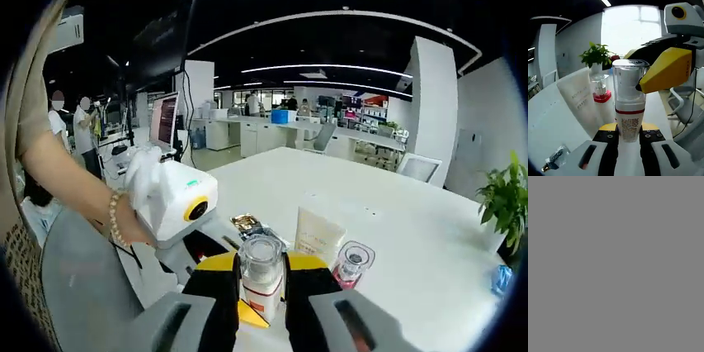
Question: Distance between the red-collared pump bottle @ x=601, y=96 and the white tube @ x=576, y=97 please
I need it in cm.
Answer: roughly 5.7 cm

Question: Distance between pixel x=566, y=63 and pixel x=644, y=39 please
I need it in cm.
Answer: roughly 273.8 cm

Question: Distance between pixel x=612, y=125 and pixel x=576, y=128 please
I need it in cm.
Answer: roughly 20.4 cm

